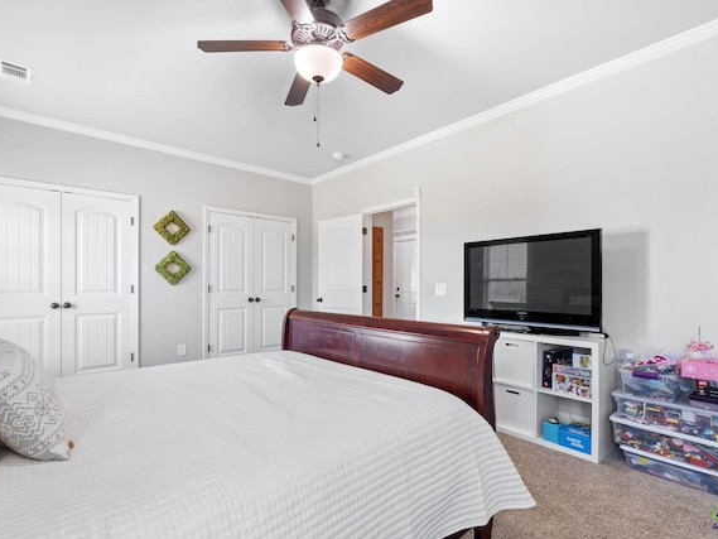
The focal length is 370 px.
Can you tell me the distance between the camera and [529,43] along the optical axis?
2343 mm

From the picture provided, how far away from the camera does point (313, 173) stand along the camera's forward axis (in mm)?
5047

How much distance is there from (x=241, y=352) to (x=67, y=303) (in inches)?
72.3

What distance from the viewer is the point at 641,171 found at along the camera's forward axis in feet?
8.23

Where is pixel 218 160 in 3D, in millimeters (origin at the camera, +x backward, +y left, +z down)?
(-4370, 1695, -1309)

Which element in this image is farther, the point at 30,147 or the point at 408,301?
the point at 408,301

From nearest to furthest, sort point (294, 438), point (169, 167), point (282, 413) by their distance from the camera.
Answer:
point (294, 438) → point (282, 413) → point (169, 167)

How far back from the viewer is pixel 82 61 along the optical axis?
2.42 meters

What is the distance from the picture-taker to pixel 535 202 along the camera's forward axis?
3006 millimetres

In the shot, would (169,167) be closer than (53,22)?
No

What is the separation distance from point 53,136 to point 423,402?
13.3 ft

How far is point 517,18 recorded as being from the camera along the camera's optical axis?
6.94 ft

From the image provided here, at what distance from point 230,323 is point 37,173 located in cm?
236

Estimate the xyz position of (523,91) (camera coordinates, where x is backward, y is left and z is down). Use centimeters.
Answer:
(-294, -129, -140)

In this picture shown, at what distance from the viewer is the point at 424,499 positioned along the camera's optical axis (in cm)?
117

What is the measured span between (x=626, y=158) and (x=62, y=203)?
469 centimetres

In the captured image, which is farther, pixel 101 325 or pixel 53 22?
pixel 101 325

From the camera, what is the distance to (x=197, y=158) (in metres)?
4.21

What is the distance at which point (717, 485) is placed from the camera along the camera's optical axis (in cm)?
205

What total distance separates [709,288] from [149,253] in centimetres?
461

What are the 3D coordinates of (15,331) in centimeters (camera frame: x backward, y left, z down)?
(-312, 301, 54)

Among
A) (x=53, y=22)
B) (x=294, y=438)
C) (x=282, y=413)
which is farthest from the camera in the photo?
(x=53, y=22)

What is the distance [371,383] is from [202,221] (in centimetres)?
336
